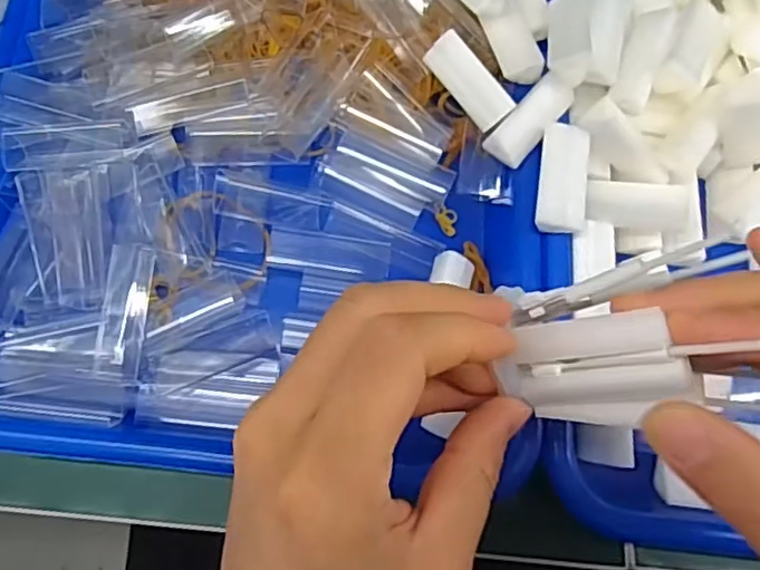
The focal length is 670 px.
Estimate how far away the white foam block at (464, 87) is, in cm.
30.2
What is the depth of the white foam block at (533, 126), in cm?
29.1
